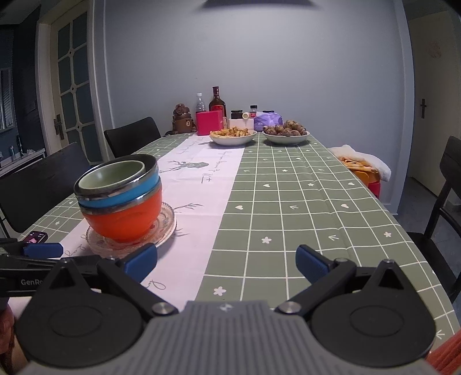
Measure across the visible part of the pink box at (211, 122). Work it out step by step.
True size: about 13.0 cm
Endpoints: (197, 124), (223, 121)
Size in the image = sqrt((223 - 197)^2 + (124 - 121)^2) = 26 px
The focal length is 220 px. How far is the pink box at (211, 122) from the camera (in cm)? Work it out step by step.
Depth = focal length * true size / size in the image = 220 * 13.0 / 26 = 110.0 cm
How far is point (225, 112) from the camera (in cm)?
119.0
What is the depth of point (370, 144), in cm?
117.9
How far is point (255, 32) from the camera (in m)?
0.992
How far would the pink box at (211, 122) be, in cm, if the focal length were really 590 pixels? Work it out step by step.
Depth = focal length * true size / size in the image = 590 * 13.0 / 26 = 295.0 cm
